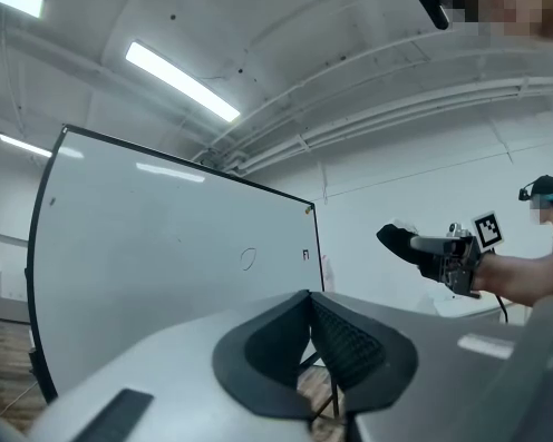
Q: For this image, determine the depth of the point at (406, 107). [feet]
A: 4.1 ft
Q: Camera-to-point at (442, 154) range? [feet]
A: 4.2 ft
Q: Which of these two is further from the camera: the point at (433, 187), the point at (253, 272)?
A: The point at (433, 187)
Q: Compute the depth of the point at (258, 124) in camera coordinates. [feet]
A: 9.0 ft
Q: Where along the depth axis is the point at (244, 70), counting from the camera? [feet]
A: 6.0 ft
